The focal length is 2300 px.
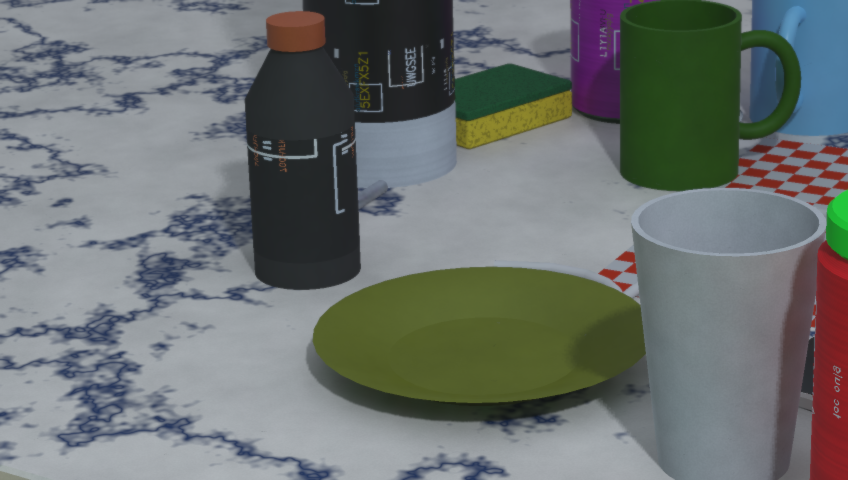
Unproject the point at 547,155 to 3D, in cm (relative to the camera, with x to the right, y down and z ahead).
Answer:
(7.5, -5.1, 138.6)

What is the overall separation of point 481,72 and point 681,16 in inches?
6.47

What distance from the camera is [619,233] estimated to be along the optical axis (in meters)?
1.260

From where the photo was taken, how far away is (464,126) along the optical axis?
4.575 ft

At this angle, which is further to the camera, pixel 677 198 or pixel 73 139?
pixel 73 139

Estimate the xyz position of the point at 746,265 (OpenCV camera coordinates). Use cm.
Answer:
(13.0, 1.0, 92.4)

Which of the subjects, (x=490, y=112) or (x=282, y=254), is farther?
(x=490, y=112)

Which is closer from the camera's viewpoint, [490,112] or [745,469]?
[745,469]

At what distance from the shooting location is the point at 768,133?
1.343 m

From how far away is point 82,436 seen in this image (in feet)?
3.415

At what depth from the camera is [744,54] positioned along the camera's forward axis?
1.571 meters

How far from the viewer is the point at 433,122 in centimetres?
133.9

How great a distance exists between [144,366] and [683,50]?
0.372m

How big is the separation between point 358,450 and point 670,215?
173mm

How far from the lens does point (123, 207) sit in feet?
4.338

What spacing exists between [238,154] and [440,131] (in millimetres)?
137

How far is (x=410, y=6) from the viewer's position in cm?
130.5

